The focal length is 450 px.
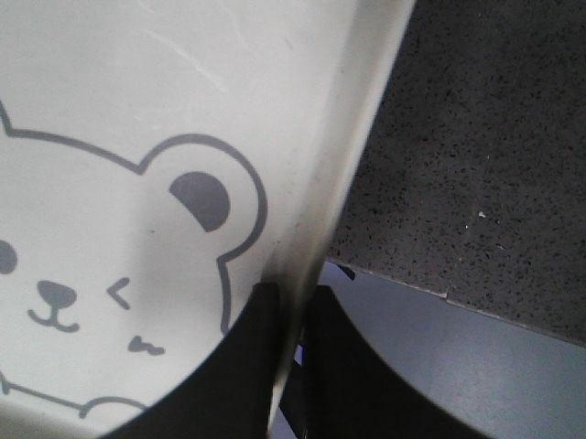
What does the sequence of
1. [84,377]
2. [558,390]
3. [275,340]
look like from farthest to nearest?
1. [558,390]
2. [84,377]
3. [275,340]

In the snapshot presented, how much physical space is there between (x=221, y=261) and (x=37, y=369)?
0.071 metres

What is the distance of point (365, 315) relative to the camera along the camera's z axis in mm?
1090

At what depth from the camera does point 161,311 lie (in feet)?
0.438

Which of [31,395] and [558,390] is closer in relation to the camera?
[31,395]

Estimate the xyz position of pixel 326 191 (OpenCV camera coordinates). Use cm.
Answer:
(0.9, -0.3, 12.0)

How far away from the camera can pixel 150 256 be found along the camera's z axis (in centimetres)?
12.9

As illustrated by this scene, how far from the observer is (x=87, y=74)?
0.116 metres

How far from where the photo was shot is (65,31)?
11.4 centimetres

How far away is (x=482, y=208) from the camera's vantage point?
25.0 centimetres

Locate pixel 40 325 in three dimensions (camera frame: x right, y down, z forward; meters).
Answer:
(-0.076, 0.037, 0.139)

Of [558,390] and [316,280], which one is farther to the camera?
[558,390]

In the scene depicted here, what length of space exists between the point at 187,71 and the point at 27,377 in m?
0.109

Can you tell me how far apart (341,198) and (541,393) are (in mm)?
1166

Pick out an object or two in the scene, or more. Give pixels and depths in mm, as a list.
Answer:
- winking bear drawing (100,275): 132 mm

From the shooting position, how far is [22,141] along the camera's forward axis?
0.401 ft

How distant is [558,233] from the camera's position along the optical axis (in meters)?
0.247

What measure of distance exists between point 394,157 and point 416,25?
0.245 feet
